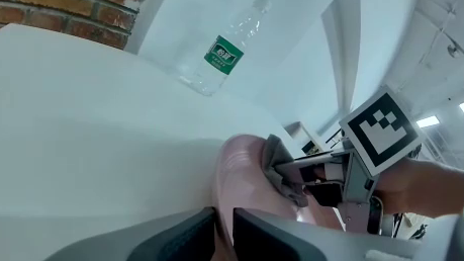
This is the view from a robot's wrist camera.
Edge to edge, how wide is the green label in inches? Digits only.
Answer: 2.2
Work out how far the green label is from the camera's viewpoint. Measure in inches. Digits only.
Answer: 10.4
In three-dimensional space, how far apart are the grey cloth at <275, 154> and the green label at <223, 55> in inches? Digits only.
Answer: 8.0
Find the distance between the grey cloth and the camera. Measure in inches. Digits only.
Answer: 8.9
